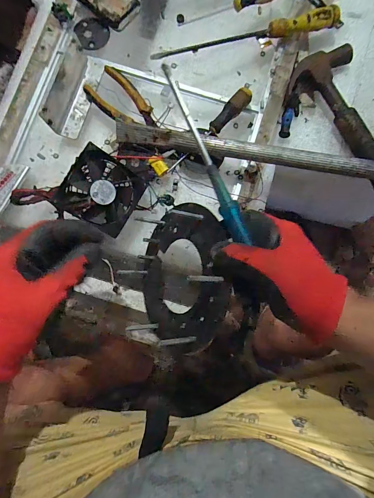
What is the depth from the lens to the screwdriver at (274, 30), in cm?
45.5
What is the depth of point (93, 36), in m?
0.455
